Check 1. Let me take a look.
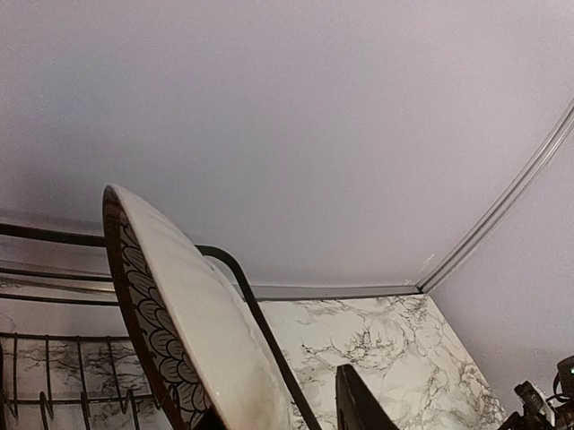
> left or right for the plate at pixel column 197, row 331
left
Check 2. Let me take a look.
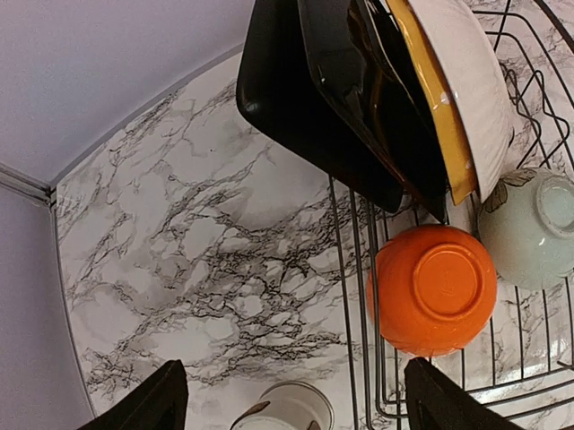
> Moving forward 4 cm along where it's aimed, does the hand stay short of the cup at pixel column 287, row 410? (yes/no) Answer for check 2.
yes
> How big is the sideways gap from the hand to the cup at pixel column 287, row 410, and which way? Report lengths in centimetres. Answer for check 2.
left: 0.5 cm
